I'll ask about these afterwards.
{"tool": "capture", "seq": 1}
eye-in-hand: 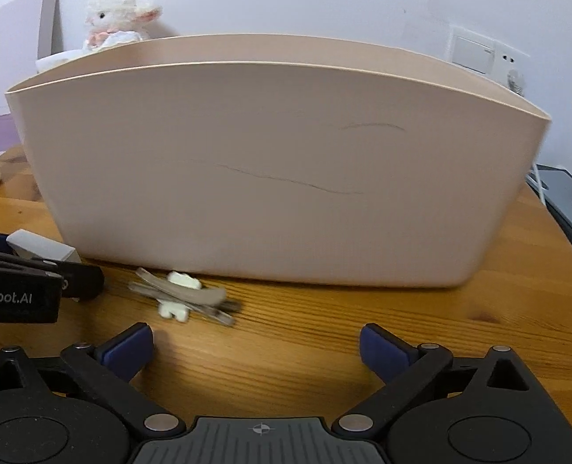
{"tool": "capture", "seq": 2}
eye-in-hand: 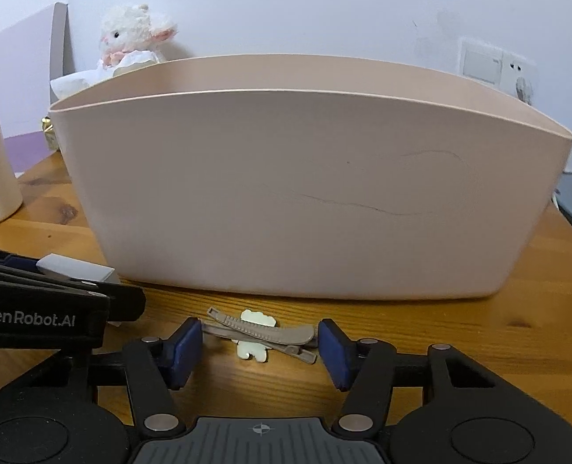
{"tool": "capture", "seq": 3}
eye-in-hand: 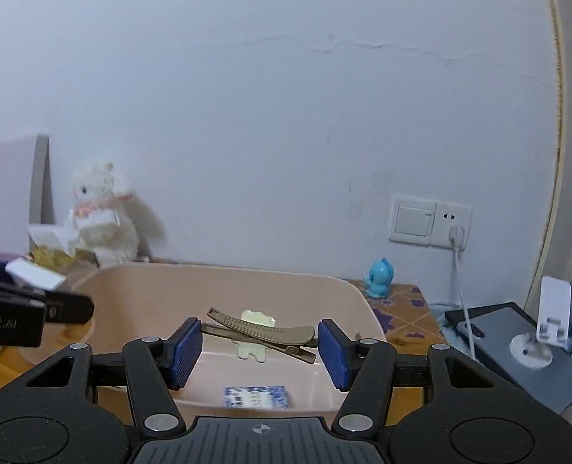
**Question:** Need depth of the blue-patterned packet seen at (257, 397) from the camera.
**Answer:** 0.296 metres, roughly.

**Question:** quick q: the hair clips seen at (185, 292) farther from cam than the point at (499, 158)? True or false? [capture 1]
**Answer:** True

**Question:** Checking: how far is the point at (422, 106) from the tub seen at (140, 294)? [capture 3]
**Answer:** The distance is about 0.562 metres.

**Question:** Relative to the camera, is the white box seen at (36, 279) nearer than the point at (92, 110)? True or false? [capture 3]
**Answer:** True

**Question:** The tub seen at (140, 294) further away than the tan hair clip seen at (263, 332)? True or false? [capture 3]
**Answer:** True

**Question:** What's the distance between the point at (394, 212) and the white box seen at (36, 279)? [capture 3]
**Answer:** Close to 0.582 metres.

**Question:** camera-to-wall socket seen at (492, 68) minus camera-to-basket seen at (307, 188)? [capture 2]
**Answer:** by 0.329 metres

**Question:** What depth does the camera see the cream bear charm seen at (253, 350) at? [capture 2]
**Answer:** Around 0.154 metres.

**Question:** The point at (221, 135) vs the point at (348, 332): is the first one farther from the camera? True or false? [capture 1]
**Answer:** False

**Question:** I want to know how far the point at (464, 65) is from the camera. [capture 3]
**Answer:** 0.509 metres from the camera.

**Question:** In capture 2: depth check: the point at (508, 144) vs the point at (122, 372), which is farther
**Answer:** The point at (508, 144), by depth.

